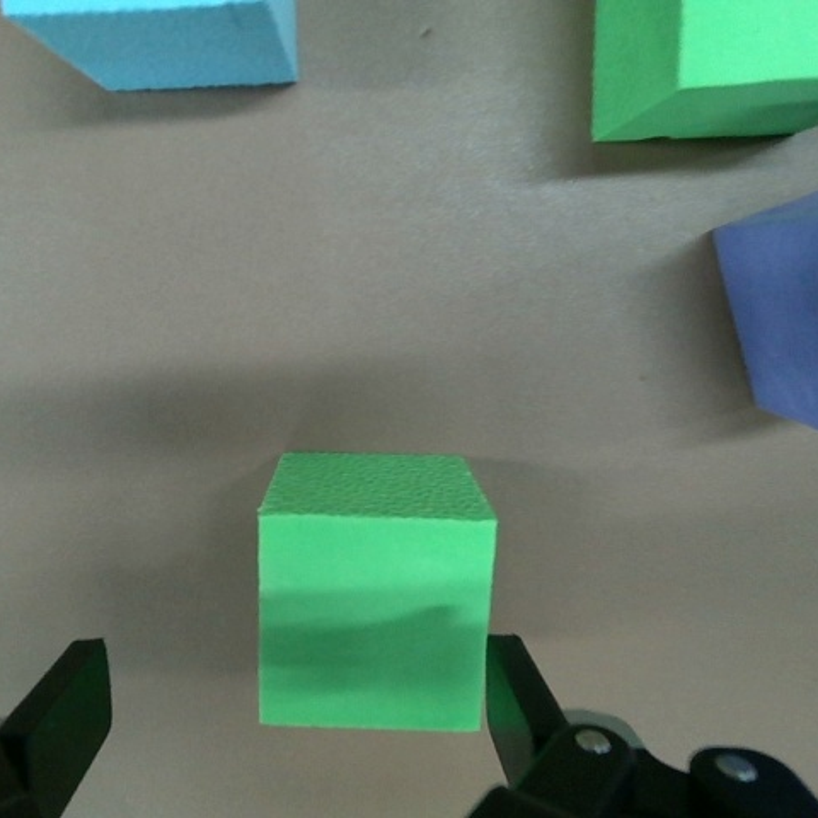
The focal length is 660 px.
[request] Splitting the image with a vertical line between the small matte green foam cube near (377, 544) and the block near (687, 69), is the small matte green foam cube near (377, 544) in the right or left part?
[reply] left
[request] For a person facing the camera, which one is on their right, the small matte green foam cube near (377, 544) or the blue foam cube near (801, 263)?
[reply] the small matte green foam cube
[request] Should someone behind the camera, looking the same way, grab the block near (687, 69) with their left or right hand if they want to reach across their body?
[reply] left
